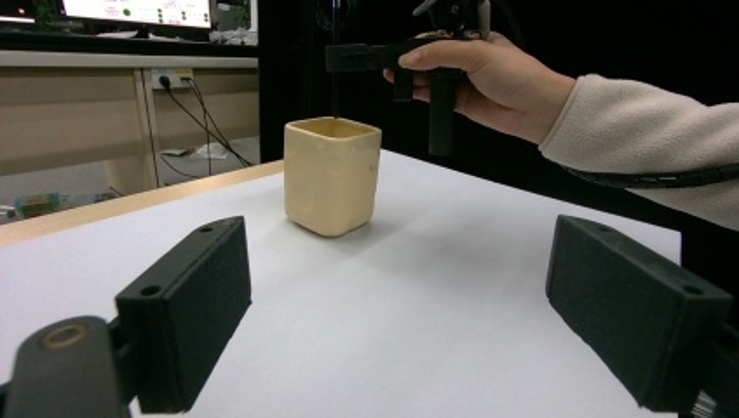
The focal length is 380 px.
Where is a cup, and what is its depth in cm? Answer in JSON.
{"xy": [332, 143], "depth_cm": 35.5}
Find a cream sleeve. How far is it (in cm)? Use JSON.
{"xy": [631, 128], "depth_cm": 29.0}
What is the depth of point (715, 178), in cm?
27.0
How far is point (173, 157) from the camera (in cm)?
172.5
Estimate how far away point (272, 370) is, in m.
0.244
